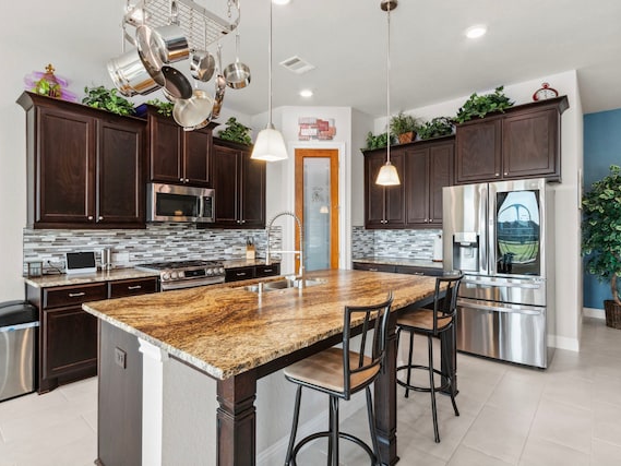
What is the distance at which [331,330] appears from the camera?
4.67 feet

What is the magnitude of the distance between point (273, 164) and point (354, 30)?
2359 mm

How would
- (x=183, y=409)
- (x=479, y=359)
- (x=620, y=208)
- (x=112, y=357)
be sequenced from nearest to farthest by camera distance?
(x=183, y=409) < (x=112, y=357) < (x=479, y=359) < (x=620, y=208)

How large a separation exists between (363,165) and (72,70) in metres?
3.61

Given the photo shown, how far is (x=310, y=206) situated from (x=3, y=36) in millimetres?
3493

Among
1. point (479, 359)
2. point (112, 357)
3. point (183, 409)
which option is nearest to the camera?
point (183, 409)

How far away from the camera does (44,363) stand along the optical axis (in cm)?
282

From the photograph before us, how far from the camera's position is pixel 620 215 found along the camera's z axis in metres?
4.39

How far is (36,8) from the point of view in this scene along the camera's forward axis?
267cm

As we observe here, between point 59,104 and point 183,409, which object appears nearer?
point 183,409

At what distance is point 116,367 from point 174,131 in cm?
278

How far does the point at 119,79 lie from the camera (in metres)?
1.51

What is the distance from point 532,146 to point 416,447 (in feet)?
9.98

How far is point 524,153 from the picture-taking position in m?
3.59

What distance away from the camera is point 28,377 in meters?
2.81

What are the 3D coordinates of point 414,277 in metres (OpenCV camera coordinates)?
(0.86, 0.37, 2.92)

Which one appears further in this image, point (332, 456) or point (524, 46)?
point (524, 46)

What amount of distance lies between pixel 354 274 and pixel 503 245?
5.28 ft

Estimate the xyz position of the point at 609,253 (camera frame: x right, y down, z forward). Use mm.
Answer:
(3815, 263, 4479)

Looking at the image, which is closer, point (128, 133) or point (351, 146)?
point (128, 133)

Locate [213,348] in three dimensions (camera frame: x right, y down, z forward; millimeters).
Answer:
(-327, 389, 1184)

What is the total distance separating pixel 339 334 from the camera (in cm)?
158

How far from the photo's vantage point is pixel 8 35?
9.93ft
